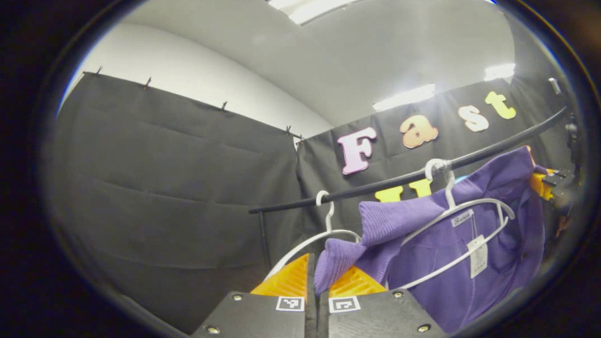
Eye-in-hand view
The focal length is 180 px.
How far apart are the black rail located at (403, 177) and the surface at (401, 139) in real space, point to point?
85.8 cm
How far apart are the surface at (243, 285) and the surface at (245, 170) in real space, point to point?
77.3 cm
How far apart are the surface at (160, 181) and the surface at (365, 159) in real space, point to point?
118.1 cm
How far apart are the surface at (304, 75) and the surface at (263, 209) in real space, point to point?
232.3 cm
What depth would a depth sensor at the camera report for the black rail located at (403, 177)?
26.9 cm
